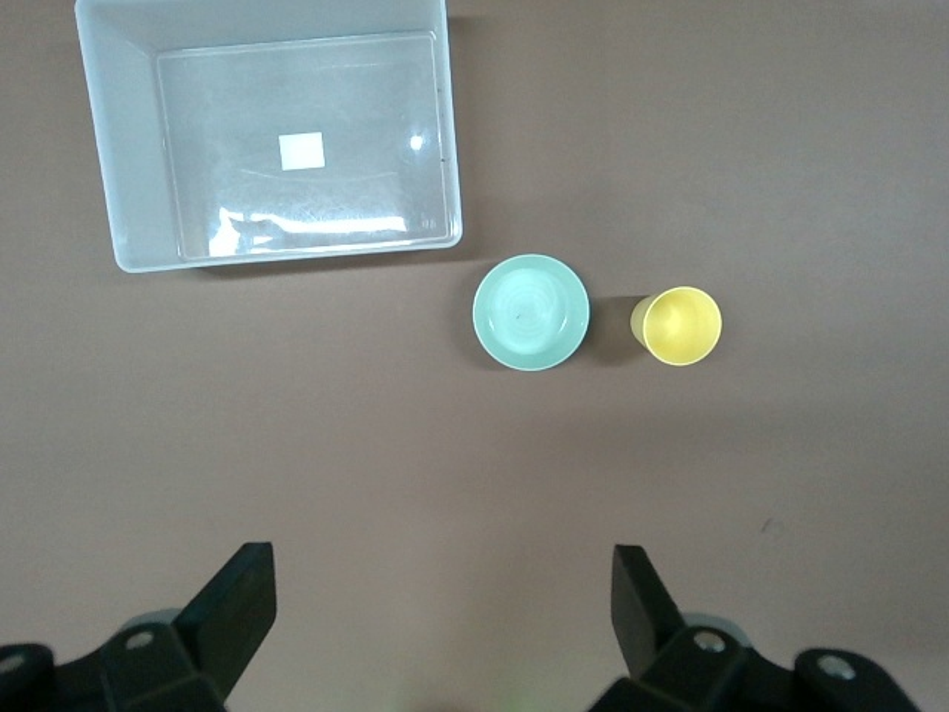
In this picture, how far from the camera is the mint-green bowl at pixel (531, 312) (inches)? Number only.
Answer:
24.9
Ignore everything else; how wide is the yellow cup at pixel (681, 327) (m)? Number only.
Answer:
0.087
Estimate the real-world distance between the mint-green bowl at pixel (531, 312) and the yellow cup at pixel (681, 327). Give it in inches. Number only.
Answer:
6.4
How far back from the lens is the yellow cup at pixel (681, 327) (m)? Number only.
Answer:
0.622
